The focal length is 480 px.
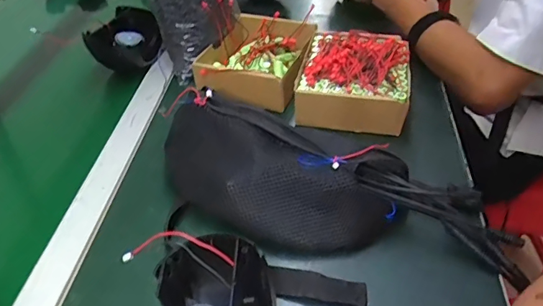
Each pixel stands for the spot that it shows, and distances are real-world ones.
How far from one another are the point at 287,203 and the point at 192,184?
0.10 m

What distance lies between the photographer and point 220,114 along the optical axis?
0.52 metres

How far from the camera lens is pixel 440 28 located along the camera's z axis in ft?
2.03

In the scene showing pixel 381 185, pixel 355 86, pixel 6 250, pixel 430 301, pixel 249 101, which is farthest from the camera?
pixel 6 250

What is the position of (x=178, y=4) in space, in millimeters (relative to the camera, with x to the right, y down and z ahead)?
(-126, -201, 646)

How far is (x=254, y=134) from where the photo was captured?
485mm

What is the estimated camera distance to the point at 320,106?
583mm

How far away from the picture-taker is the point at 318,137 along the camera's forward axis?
48.6 cm

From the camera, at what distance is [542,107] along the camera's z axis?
0.70 meters

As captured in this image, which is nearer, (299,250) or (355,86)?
(299,250)

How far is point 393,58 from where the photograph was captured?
1.973 feet

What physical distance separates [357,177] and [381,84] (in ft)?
0.52

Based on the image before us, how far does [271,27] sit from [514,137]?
422 millimetres

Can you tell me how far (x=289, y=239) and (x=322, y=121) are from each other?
0.19 m

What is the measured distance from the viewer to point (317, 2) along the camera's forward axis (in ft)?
3.15

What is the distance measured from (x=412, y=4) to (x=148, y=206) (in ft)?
1.71

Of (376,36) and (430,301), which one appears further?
(376,36)

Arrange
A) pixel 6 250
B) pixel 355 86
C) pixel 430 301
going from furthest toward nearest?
pixel 6 250
pixel 355 86
pixel 430 301

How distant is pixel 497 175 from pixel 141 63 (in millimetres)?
649

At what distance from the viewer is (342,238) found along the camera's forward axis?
463mm

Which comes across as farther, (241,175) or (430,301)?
(241,175)

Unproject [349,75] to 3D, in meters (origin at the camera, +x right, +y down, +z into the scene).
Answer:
(0.095, -0.094, 0.580)

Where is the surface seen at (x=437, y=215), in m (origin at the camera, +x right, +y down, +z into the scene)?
(0.160, 0.060, 0.461)
